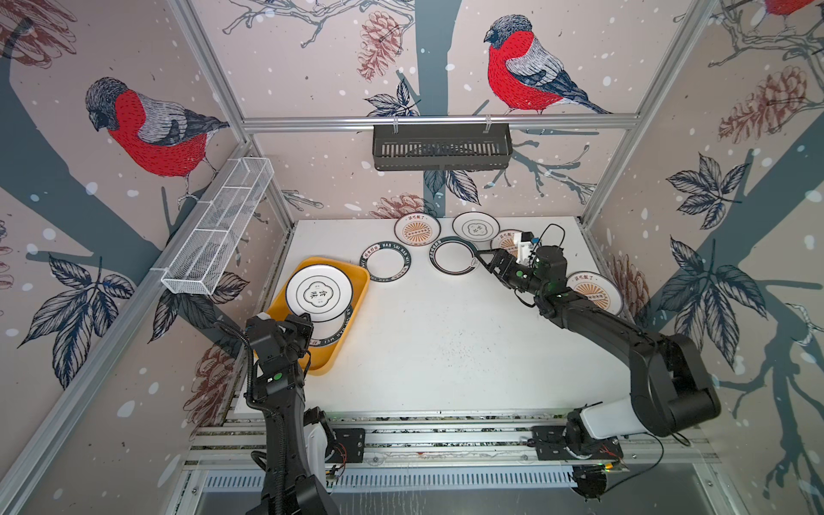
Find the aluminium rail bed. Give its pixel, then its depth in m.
(218, 438), 0.770 m
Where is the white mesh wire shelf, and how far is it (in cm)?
(200, 261), 71.7 cm
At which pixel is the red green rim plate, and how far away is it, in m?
(451, 256), 1.120 m
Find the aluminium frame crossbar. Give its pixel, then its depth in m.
(384, 122), 0.942 m
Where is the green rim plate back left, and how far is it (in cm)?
(385, 261), 110.2 cm
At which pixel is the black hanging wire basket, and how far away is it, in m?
(395, 146), 0.952 m
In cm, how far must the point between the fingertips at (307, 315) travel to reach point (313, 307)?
2.9
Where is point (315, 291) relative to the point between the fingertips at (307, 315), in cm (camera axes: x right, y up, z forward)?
0.5, 5.7, 4.2
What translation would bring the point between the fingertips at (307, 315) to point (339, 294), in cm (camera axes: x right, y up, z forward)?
7.0, 4.6, 5.8
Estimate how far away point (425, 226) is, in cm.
121.1
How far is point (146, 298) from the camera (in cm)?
59.7
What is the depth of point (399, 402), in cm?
81.2
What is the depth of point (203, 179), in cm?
84.5
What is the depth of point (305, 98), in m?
0.896
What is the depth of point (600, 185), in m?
1.137
